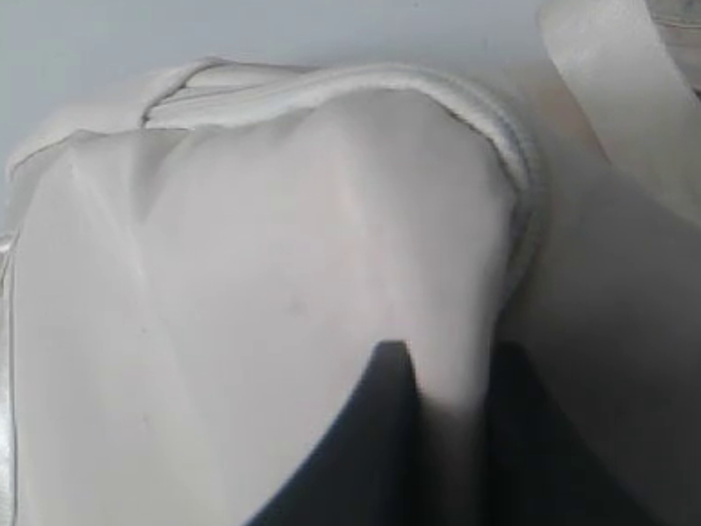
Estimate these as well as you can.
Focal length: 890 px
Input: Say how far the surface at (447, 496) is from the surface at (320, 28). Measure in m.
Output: Roughly 0.246 m in a straight line.
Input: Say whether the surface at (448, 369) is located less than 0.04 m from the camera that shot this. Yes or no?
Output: no
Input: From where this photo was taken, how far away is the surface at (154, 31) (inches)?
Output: Its depth is about 12.2 in.
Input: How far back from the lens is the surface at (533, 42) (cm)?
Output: The depth is 32.5 cm.
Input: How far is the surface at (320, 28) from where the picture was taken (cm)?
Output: Around 31.8 cm.
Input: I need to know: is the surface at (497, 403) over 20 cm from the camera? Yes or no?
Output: no
